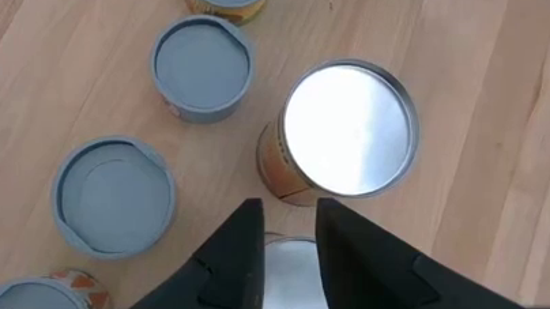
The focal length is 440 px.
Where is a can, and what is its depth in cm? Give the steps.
Position in the image: (336, 147)
Endpoints: (325, 63), (345, 196)
Span in the image = √((345 − 325)² + (196 − 63)²) = 134 px
Physical span ≈ 6.5 cm
Distance = focal length × physical span / span in the image = 440 × 6.5 / 134 = 21.3 cm
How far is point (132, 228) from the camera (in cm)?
23.4
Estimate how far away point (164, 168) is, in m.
0.236
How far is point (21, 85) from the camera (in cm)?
33.5
